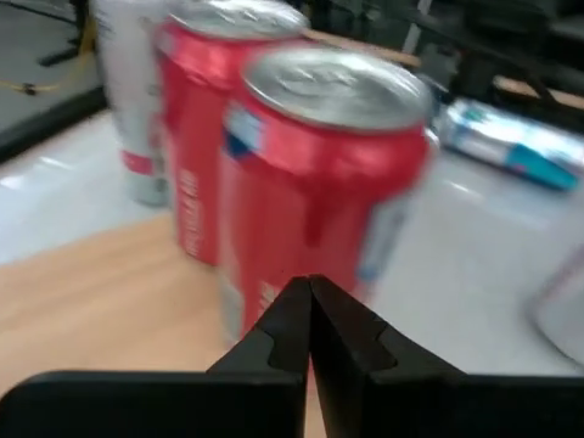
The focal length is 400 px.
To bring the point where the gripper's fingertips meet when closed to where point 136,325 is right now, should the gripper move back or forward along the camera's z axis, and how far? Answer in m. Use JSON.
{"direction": "forward", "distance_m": 0.067}

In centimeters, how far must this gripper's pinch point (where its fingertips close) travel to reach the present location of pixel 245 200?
3.1

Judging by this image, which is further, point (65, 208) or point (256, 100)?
point (65, 208)

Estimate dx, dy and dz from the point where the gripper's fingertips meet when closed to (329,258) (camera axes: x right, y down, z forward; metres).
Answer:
(0.008, -0.008, 0.009)

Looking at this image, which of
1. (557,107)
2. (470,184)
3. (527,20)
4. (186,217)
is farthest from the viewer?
(557,107)

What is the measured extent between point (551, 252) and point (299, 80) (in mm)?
310

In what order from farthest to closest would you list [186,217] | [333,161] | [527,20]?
1. [527,20]
2. [186,217]
3. [333,161]

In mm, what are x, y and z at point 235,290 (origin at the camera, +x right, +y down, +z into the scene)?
(-21, 26, 141)

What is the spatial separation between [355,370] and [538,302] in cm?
25.4

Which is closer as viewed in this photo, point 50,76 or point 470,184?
point 470,184

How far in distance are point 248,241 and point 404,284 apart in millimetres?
189

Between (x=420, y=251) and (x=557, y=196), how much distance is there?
0.186 metres

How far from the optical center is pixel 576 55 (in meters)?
0.678

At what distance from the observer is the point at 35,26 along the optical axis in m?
2.789

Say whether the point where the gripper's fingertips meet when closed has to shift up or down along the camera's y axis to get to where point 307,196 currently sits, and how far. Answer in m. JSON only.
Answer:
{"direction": "up", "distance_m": 0.026}

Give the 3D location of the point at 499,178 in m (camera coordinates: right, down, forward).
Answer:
(0.208, -0.041, 0.408)

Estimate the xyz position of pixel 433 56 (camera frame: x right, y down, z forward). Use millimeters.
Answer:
(213, -245, 608)

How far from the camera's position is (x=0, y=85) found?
210.6 cm

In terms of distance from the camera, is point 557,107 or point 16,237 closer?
point 16,237

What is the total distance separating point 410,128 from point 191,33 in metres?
0.094

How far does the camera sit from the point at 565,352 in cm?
25.0

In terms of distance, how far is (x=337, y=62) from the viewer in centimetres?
12.5

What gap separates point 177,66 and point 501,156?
356mm

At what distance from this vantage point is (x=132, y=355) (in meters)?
0.165

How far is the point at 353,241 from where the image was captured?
0.379ft

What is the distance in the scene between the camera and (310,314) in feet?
0.271

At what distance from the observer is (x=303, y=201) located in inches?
4.14
